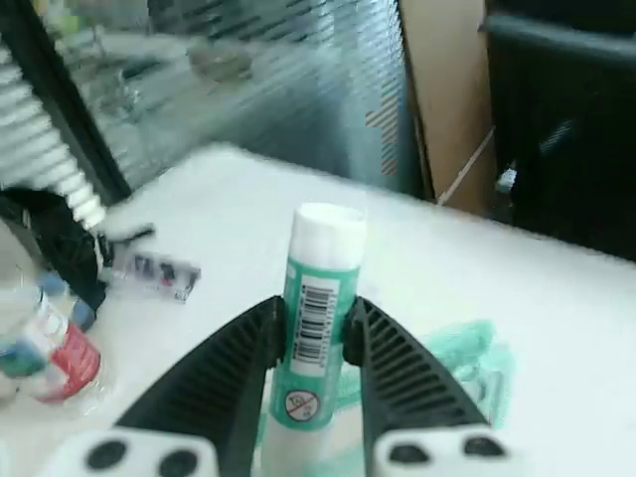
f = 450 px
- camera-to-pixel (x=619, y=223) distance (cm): 60.9
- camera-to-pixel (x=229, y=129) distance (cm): 86.6
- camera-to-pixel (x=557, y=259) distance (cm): 47.3
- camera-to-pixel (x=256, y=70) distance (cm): 87.8
